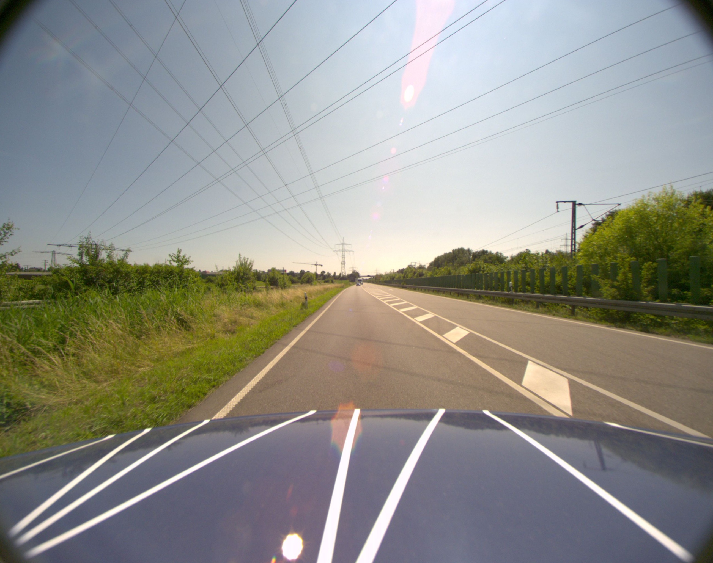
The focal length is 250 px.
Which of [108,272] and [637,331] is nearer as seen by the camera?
[637,331]

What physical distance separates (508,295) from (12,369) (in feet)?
54.3

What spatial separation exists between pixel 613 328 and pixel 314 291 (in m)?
26.8

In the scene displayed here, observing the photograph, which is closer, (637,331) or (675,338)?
(675,338)

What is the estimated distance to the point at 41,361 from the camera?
4.43m

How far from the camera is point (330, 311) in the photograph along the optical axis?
45.9 ft

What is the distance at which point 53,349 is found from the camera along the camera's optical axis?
16.0 ft

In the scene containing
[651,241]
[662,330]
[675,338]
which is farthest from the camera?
[651,241]

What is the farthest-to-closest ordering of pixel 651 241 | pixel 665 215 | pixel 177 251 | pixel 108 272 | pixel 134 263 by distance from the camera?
pixel 177 251 → pixel 134 263 → pixel 108 272 → pixel 651 241 → pixel 665 215

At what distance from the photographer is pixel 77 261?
14.2 metres

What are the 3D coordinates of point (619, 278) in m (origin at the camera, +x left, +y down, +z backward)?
(-8.00, -0.17, -7.65)

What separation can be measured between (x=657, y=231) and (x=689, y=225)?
848 millimetres

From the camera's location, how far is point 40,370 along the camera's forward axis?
4.31m

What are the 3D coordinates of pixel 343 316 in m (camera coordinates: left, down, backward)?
(0.71, 1.54, -12.21)

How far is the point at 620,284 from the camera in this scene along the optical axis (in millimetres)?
7804

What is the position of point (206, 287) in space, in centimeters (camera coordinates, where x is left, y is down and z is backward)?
(1365, 26, -2254)

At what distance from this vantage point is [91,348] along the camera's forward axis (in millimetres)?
5146

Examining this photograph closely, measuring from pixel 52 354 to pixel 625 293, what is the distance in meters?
14.3

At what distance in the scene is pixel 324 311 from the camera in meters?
14.4

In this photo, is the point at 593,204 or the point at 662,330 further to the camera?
the point at 593,204

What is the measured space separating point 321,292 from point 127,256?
20.2m

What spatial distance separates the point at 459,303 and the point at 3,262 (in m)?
21.5

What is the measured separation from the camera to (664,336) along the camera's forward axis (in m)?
6.30
